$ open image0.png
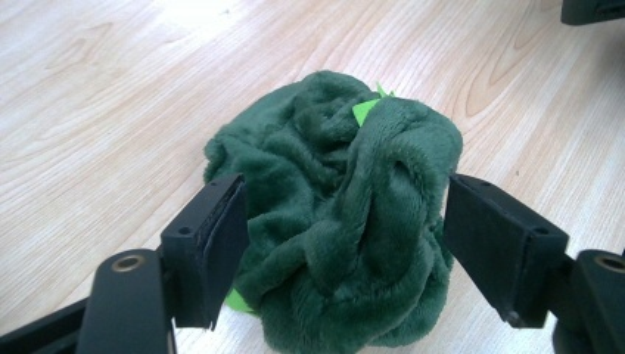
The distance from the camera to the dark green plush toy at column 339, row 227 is 12.6 centimeters.
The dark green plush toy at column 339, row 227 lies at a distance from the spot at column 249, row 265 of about 5.4 centimeters.
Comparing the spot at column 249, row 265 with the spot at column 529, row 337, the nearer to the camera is the spot at column 249, row 265.
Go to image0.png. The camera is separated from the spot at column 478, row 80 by 25.8 centimeters.
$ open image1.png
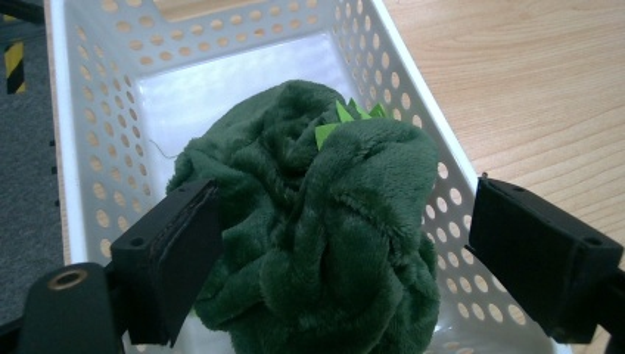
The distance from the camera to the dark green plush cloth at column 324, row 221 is 12.1 centimeters.
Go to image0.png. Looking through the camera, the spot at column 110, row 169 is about 21.6 centimeters away.
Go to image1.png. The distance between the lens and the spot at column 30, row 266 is 75.7 centimeters.
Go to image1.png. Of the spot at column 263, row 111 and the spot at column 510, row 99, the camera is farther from the spot at column 510, row 99.
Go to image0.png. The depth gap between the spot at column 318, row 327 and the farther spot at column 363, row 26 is 14.1 centimeters.
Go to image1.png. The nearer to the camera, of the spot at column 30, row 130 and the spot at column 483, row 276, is the spot at column 483, row 276.
